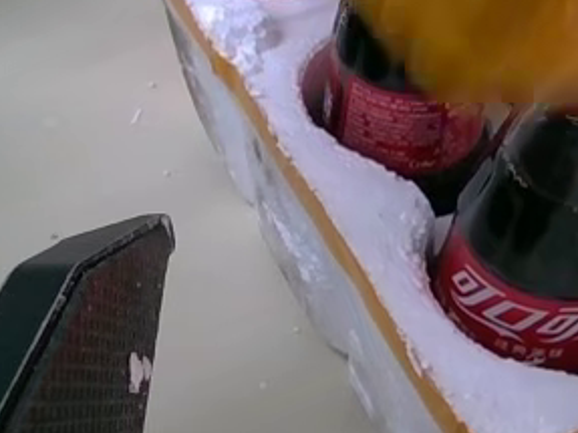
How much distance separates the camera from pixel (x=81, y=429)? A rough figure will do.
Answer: Close to 7 centimetres.
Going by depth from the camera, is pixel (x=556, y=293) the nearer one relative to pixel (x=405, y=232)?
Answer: Yes
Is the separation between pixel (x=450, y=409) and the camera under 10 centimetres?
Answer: No
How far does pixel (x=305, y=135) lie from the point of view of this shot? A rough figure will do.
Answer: 23 centimetres.
